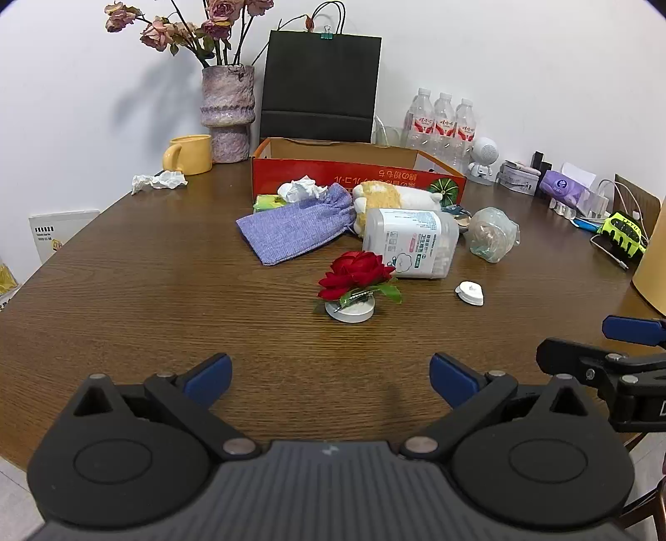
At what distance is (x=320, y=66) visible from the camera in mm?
573

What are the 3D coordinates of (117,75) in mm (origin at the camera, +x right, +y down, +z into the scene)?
(-616, -587, 588)

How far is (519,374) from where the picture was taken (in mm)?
207

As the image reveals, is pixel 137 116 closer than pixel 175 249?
No

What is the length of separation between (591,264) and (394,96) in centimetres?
61.9

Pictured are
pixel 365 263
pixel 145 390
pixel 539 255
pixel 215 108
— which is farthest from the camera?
pixel 215 108

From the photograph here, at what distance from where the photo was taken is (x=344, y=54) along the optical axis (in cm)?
55.7

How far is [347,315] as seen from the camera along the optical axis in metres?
0.242

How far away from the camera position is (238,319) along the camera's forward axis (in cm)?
24.1

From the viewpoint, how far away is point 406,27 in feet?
1.950

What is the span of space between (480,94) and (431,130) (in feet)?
0.711

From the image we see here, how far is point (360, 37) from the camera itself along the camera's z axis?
53.1cm

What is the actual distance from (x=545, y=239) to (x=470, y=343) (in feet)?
1.241

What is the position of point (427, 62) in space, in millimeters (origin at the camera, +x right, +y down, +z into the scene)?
(255, -572, 649)

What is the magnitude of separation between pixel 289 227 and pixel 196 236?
0.400ft

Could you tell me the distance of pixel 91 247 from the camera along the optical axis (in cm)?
31.6

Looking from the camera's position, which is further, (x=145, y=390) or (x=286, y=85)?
(x=286, y=85)

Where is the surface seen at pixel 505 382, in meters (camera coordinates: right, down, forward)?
(0.057, 0.034, 0.087)

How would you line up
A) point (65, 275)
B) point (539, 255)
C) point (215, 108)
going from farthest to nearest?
1. point (215, 108)
2. point (539, 255)
3. point (65, 275)

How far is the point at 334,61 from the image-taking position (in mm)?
567

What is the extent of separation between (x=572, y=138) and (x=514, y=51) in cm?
37.1

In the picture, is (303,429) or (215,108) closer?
(303,429)

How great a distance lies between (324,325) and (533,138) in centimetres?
95.3
